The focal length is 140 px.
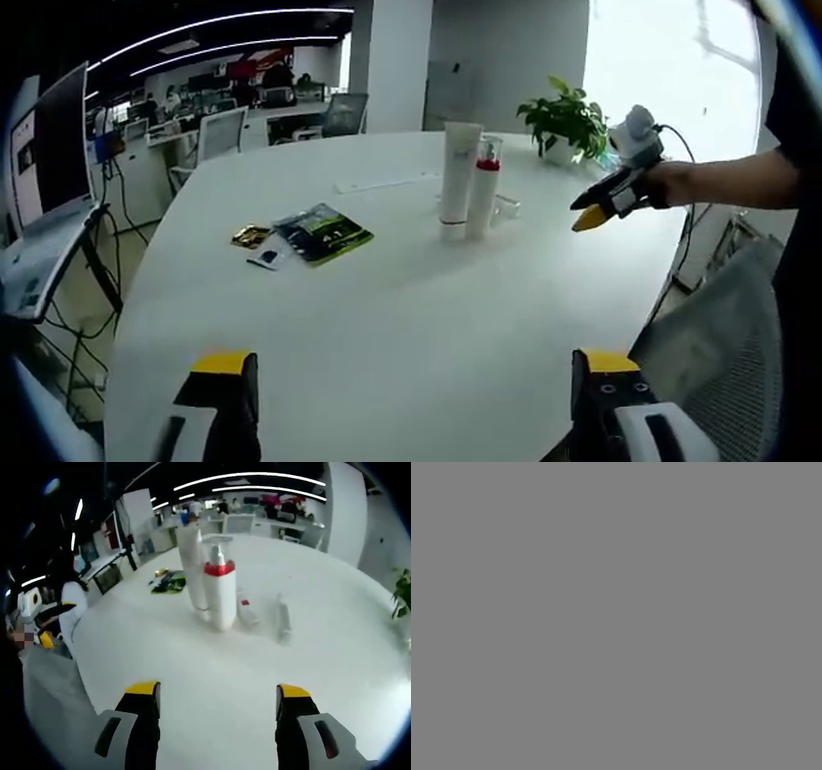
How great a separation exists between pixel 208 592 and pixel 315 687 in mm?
237

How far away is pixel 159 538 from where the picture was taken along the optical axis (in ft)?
9.68

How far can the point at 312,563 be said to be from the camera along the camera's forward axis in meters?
0.46

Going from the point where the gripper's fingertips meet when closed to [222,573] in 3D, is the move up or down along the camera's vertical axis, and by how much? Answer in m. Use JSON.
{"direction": "up", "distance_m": 0.121}

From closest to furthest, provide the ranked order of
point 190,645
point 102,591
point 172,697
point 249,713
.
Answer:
point 249,713 → point 172,697 → point 190,645 → point 102,591

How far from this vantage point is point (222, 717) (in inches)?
6.18

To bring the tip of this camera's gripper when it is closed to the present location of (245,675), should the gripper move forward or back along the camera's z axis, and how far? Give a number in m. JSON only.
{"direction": "forward", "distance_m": 0.069}

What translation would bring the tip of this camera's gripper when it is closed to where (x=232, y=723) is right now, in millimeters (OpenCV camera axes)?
(15, 84, 20)

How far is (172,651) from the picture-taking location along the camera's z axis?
0.24 metres

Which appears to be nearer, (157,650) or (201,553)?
(201,553)

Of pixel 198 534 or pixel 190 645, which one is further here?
pixel 190 645

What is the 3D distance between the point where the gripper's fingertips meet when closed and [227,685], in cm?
7.3

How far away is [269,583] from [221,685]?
308mm

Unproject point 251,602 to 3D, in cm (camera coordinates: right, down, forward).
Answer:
(8.8, -4.7, 30.7)

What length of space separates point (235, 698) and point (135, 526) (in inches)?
190.11

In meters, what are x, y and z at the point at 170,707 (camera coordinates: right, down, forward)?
(-0.067, 0.129, 0.172)

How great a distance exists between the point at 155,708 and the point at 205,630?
0.20m

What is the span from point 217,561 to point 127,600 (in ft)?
1.24

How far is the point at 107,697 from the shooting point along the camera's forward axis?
177 mm

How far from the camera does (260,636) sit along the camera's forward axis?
0.793 feet

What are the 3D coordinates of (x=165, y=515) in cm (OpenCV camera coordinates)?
(-170.3, -379.3, 345.9)

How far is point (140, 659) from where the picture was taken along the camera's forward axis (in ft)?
0.77

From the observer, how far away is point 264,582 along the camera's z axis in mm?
363

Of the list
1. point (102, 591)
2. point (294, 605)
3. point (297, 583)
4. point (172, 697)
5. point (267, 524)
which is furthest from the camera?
point (267, 524)

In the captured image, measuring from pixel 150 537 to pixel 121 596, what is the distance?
378.2 cm

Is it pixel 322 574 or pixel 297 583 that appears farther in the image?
pixel 322 574

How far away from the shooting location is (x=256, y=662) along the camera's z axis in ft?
0.69
